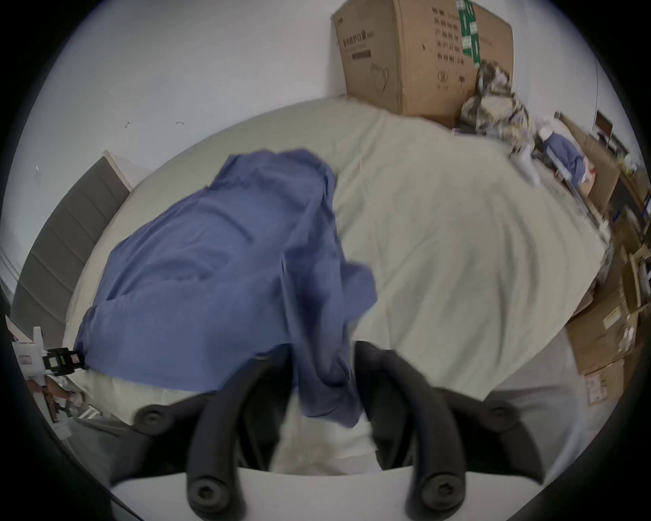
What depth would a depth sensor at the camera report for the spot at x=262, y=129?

The camera is 0.536 meters from the spot at x=262, y=129.

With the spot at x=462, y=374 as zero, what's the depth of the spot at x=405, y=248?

By about 0.073 meters.

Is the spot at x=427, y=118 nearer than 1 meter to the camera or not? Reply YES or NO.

YES.

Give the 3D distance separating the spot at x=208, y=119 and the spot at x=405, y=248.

Somewhere around 1.170 meters.

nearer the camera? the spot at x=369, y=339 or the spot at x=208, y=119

The closer one is the spot at x=369, y=339.

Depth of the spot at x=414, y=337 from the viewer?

Its depth is about 0.136 meters.

